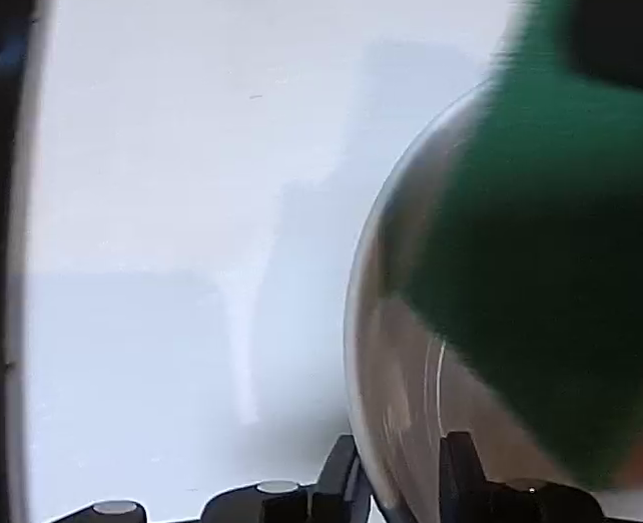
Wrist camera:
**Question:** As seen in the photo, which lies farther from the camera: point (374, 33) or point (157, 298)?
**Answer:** Point (374, 33)

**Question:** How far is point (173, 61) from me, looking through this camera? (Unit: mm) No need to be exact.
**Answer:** 263 millimeters

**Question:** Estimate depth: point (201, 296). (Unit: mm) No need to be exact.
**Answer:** 223 millimeters

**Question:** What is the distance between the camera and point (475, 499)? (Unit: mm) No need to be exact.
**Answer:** 101 millimeters

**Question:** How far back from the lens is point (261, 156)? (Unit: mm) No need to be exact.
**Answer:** 244 millimeters

